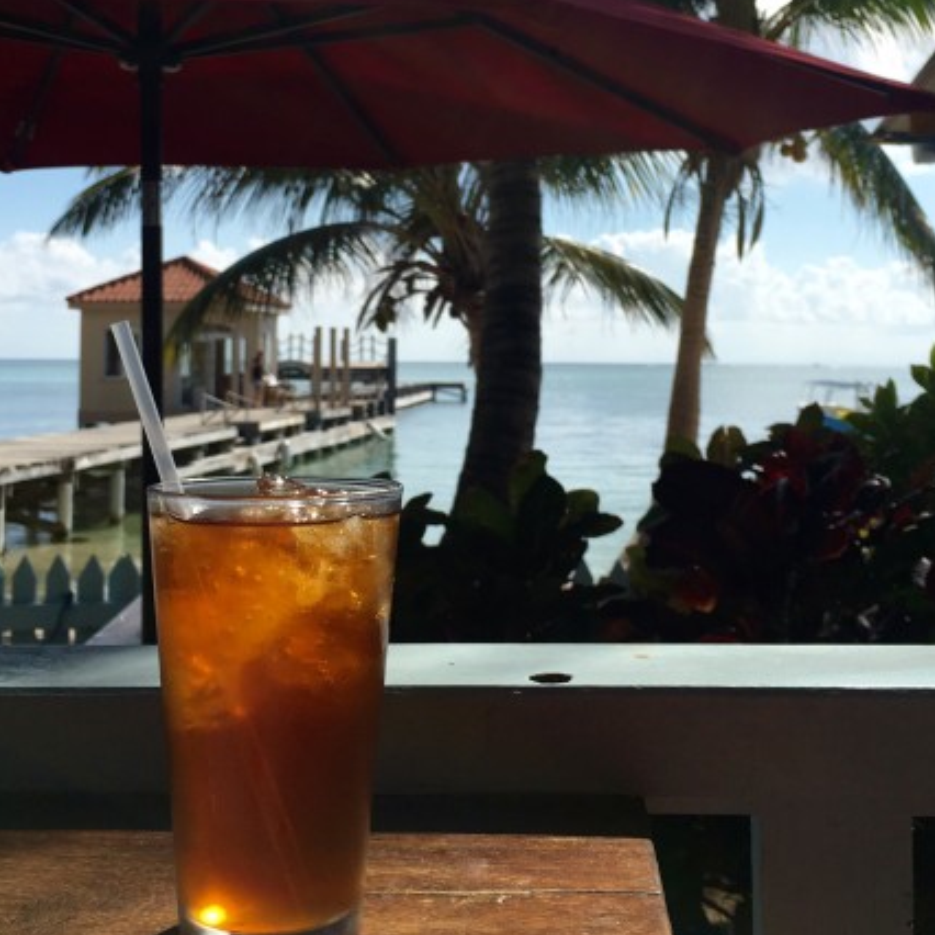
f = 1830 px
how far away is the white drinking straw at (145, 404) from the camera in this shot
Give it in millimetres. 640 mm or so.
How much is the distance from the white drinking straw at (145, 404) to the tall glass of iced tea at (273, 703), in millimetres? Looks like 120 mm.
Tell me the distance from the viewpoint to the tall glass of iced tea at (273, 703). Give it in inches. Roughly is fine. Maybe 23 in.
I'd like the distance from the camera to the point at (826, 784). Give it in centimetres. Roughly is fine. Somewhere near 66 cm.
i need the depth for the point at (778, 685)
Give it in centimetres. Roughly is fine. It's roughly 66 cm from the lens.
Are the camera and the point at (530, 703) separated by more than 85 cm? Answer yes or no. no
